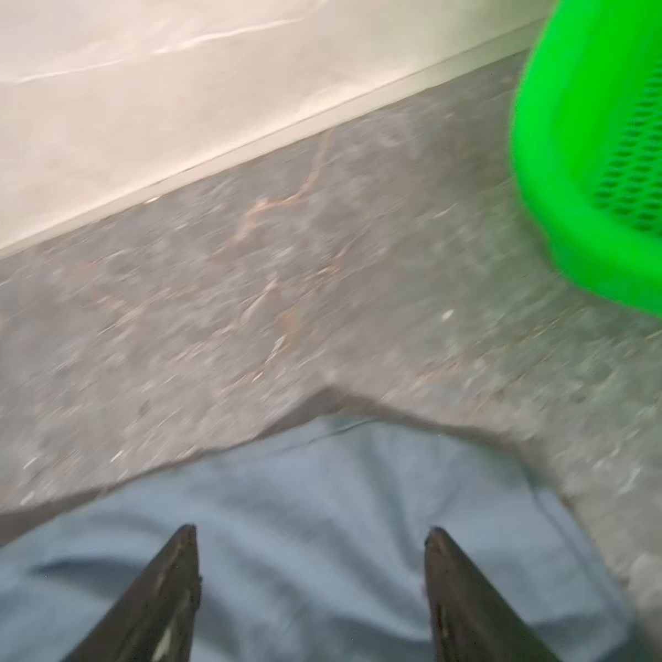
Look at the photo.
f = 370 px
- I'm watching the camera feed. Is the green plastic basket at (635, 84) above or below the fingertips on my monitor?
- above
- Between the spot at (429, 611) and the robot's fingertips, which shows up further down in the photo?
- the spot at (429, 611)
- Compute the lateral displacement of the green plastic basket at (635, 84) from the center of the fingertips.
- right: 19.3 cm
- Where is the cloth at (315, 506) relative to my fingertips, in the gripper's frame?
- right: 0.3 cm, then down: 10.0 cm, then forward: 9.2 cm
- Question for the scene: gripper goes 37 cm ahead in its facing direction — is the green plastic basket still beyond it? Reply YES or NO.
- NO
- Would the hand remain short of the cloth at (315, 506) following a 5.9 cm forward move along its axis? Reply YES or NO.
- YES
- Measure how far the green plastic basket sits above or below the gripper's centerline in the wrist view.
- up: 11.1 cm
